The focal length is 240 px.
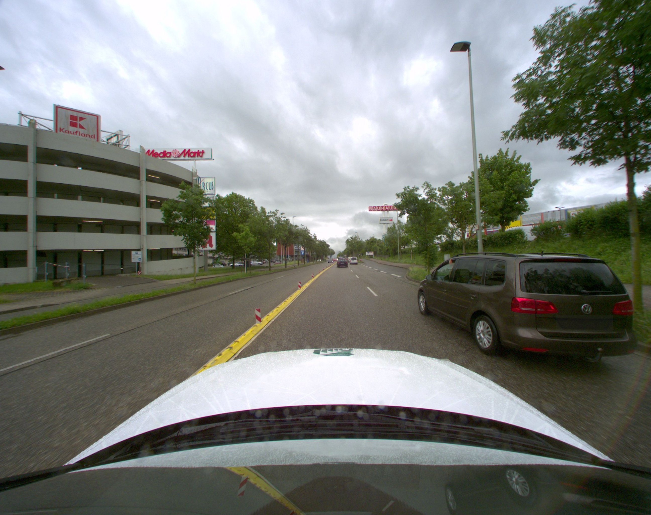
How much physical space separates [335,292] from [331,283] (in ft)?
13.6

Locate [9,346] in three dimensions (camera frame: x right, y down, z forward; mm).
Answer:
(-6790, 1885, 5163)

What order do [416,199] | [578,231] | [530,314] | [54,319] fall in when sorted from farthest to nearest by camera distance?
[578,231] > [416,199] > [54,319] > [530,314]

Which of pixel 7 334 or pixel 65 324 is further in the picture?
pixel 65 324

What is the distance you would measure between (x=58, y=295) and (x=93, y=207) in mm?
12621

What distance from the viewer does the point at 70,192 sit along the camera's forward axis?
78.7 feet

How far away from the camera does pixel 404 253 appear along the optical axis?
59.6 metres

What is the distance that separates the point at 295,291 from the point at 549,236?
64.9 feet

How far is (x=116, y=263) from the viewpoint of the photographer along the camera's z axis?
27.2 m

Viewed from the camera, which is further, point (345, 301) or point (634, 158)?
point (345, 301)

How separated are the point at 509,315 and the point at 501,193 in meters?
24.3

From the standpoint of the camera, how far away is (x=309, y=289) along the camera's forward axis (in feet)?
39.1

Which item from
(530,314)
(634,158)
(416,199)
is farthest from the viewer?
(416,199)

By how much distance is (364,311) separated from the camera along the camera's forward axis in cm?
707

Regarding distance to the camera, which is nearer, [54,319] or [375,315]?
[375,315]

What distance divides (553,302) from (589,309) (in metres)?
0.34

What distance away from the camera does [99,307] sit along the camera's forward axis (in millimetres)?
8865

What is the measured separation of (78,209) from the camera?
2205cm

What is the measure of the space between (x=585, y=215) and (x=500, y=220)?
1097 cm

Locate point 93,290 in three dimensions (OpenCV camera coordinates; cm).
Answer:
(-1620, 230, 1671)

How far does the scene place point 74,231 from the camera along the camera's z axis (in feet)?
81.4

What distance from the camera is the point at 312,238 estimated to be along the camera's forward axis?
182 feet

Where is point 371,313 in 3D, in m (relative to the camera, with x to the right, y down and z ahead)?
(1.15, 1.57, 6.72)
